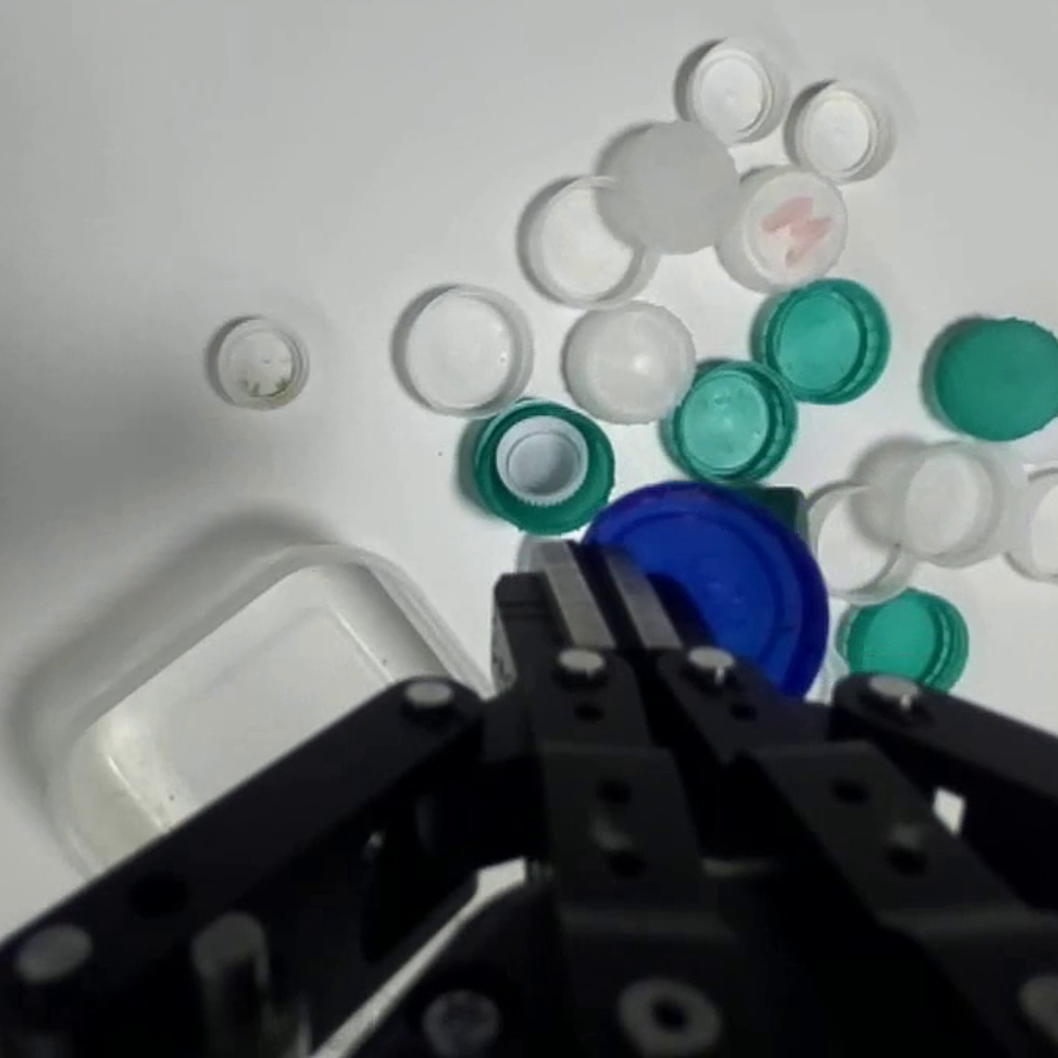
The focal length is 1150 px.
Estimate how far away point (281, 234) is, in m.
0.34
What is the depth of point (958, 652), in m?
0.38
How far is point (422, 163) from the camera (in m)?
0.34
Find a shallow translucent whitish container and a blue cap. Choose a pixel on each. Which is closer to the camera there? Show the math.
Shallow translucent whitish container: pixel (317, 629), depth ≈ 35.1 cm
Blue cap: pixel (707, 543), depth ≈ 17.3 cm
Depths: 17.3 < 35.1
Closer: blue cap
